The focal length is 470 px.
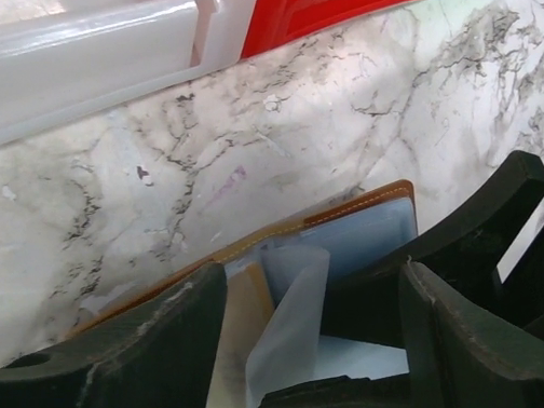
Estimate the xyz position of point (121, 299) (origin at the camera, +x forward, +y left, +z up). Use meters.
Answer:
(0.168, 0.051, -0.033)

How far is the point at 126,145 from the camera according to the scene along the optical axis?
0.537 ft

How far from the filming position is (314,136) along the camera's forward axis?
212 mm

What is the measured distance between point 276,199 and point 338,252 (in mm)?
35

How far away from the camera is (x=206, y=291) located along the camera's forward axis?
0.124 m

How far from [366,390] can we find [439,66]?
19.5 cm

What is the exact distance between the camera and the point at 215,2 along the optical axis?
0.407ft

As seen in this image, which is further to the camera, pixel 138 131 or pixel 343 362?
pixel 343 362

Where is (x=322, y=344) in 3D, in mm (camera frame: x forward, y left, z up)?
(212, -23, -65)

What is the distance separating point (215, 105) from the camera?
181 millimetres

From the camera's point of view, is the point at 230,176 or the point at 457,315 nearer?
the point at 457,315

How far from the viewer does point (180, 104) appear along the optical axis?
17.3 cm

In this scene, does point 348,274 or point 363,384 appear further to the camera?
point 348,274

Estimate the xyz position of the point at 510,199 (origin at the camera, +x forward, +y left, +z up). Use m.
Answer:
(0.155, -0.084, 0.002)

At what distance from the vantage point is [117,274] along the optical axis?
6.55 inches

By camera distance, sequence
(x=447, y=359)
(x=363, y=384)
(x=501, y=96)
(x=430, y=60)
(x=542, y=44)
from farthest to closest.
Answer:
(x=542, y=44) > (x=501, y=96) > (x=430, y=60) > (x=363, y=384) > (x=447, y=359)

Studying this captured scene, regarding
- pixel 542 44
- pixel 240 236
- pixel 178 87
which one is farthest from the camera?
pixel 542 44

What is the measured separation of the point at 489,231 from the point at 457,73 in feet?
0.482

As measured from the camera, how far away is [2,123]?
0.372 ft

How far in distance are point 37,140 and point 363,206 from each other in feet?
0.426

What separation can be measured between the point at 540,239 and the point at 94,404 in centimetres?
15.2

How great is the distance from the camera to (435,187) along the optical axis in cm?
27.4

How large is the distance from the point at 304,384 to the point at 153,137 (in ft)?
0.334
